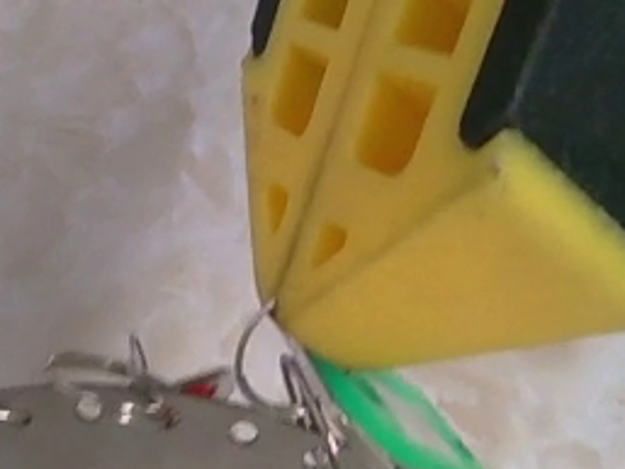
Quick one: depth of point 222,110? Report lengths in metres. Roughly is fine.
I'd say 0.35 m.

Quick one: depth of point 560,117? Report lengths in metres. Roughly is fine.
I'd say 0.09 m.

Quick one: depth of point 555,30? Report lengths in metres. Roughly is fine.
I'd say 0.09 m.

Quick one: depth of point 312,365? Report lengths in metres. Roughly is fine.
I'd say 0.12 m.

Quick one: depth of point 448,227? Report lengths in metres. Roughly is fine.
I'd say 0.10 m.

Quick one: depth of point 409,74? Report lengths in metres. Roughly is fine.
I'd say 0.10 m.

